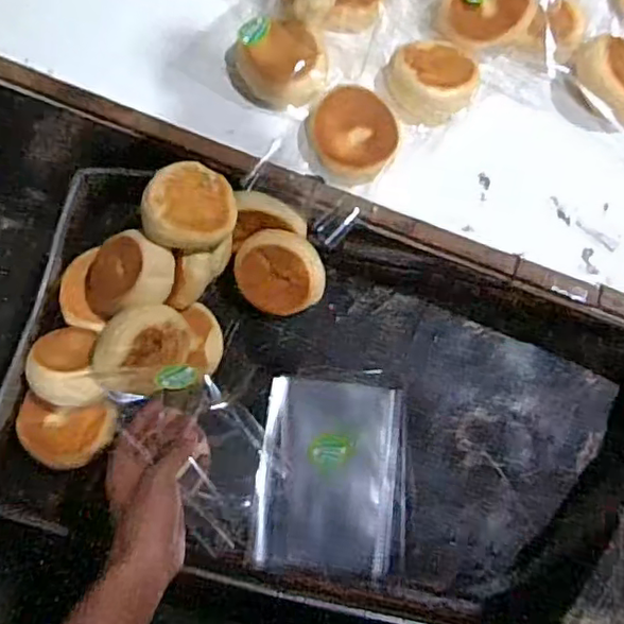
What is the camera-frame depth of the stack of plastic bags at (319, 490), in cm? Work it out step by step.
Edges: (328, 379), (328, 571)
Actual span parallel to the image plane ≈ 19.5 cm
Span in the image = 571 - 379 = 192 px
Focal length ≈ 640 px
Distance = focal length * actual span / span in the image = 640 * 19.5 / 192 = 65.0 cm
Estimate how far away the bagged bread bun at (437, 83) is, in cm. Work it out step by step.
Edges: (383, 78), (479, 78)
Actual span parallel to the image plane ≈ 10.0 cm
Span in the image = 479 - 383 = 96 px
Distance = focal length * actual span / span in the image = 640 * 10.0 / 96 = 66.7 cm
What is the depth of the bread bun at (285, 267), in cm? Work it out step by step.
Edges: (233, 272), (325, 272)
Actual span parallel to the image plane ≈ 9.8 cm
Span in the image = 325 - 233 = 92 px
Distance = focal length * actual span / span in the image = 640 * 9.8 / 92 = 68.2 cm
